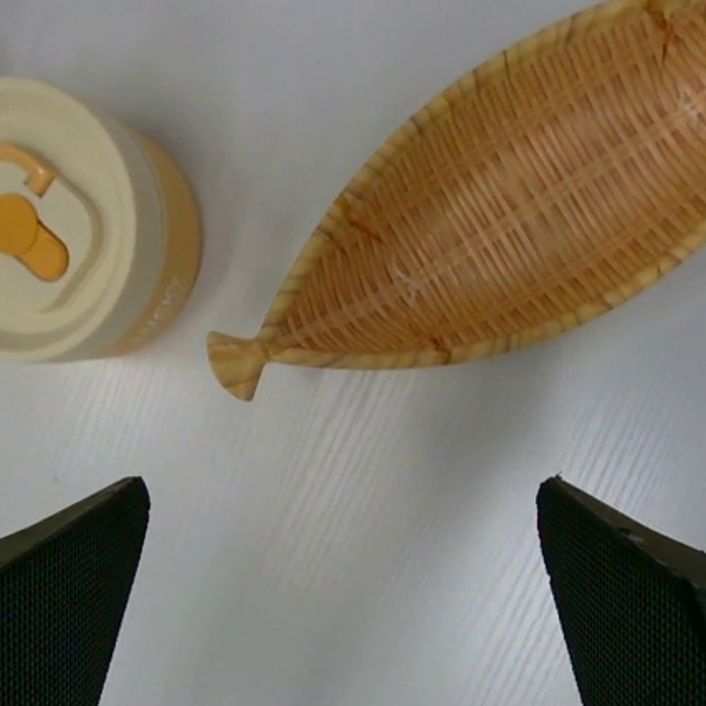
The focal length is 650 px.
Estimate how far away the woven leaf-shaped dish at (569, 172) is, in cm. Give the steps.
Real size ≈ 10.7 cm
Edges: (474, 71), (621, 301)
Size in pixels = √((621 - 474)² + (301 - 71)²) = 273 px
Depth = focal length × real size / size in pixels = 650 × 10.7 / 273 = 25.5 cm
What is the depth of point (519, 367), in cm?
28.5
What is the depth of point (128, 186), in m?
0.25
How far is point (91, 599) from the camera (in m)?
0.12
